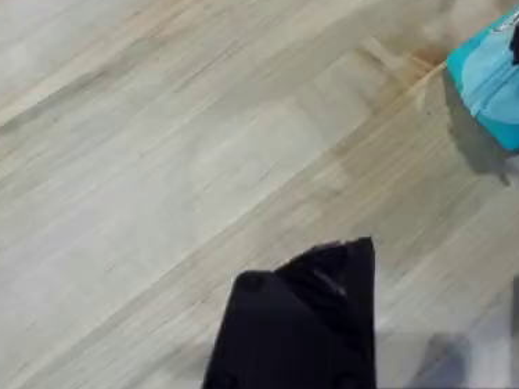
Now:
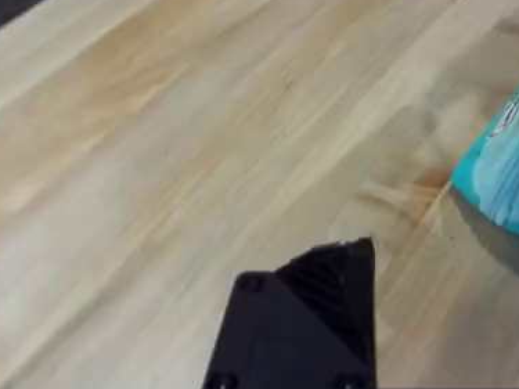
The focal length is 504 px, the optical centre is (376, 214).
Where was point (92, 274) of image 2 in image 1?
[100, 48]
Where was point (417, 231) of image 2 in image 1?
[400, 98]
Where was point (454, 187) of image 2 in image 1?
[447, 69]
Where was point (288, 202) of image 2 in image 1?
[292, 35]
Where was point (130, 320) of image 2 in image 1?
[129, 100]
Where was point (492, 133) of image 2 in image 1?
[497, 28]
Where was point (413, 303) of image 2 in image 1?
[375, 160]
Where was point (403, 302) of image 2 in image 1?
[367, 156]
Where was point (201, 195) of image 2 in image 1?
[213, 3]
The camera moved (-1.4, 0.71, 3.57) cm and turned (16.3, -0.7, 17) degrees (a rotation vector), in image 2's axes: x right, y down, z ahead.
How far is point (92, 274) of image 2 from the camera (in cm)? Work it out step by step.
Match in image 1: (100, 48)
Lens distortion: small
With the camera's turn undone = (100, 48) rotated by (-16.3, 0.7, -17) degrees = (101, 278)
Parallax in x = 101 − 92 = 9 px, too small to triangulate
Estimated depth ≈ 30.3 cm
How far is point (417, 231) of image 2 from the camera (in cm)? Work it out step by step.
Match in image 1: (400, 98)
Lens distortion: small
With the camera's turn undone = (400, 98) rotated by (-16.3, 0.7, -17) degrees = (392, 239)
Parallax in x = 392 − 417 = -25 px
Pixels from centre = 392 − 376 = 16 px
Depth = (focal length × move right − pixels from centre × move ahead) ÷ parallax = (504 × (-1.4) − 16 × 3.57) ÷ (-25) = (-705.6 − 57.12) ÷ (-25) = -762.72 ÷ (-25) = 30.5 cm
